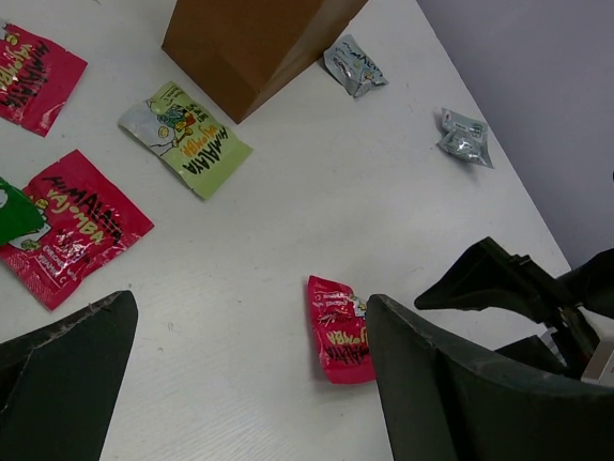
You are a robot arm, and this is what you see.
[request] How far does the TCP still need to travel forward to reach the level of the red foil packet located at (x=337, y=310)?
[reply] 0.132 m.
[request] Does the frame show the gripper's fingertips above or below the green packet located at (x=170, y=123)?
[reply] Below.
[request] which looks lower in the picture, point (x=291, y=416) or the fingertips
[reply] Point (x=291, y=416).
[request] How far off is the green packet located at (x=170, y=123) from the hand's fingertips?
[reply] 0.288 m.
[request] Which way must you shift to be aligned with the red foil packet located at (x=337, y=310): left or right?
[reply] Right.
